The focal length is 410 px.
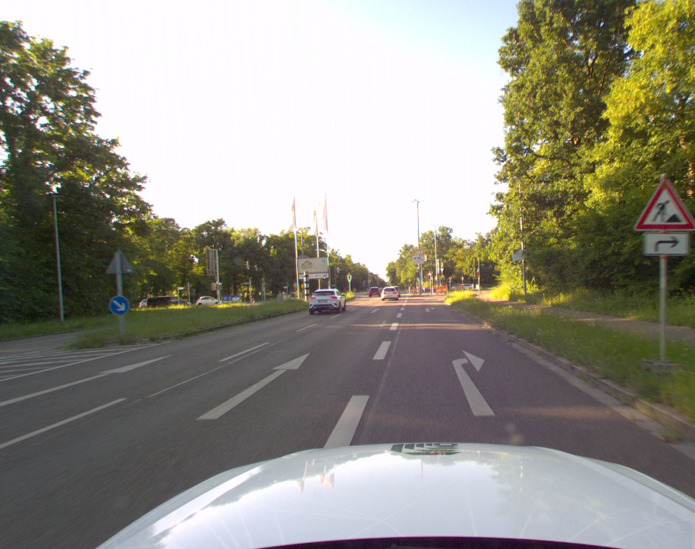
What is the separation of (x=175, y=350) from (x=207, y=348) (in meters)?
0.80

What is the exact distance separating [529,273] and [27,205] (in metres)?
35.3

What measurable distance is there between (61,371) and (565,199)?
29.9 metres

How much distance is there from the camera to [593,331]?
332 inches

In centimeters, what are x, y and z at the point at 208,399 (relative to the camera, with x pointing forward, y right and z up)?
(634, -192, -179)

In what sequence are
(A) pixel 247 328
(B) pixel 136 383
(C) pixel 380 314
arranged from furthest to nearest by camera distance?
(C) pixel 380 314 → (A) pixel 247 328 → (B) pixel 136 383

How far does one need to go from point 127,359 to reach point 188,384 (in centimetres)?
438

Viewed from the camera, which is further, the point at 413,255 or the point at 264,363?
the point at 413,255

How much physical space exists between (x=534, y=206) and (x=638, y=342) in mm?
21527

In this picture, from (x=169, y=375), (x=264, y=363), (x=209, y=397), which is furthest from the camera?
(x=264, y=363)

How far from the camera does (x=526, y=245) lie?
2666 centimetres

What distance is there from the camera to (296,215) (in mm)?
44277

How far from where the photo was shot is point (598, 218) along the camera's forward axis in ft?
53.8

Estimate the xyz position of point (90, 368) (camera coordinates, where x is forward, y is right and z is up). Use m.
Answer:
(9.78, -5.30, -2.00)

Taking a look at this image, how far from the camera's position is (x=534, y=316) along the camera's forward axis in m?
11.6

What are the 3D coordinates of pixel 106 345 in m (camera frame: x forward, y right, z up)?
(13.63, -6.93, -2.09)

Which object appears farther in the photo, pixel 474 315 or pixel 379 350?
pixel 474 315

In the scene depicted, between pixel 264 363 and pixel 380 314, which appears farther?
pixel 380 314

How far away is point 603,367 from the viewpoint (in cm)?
559

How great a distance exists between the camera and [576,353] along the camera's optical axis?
260 inches

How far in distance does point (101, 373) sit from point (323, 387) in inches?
197

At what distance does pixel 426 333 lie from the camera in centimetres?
1330

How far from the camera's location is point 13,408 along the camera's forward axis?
663 cm
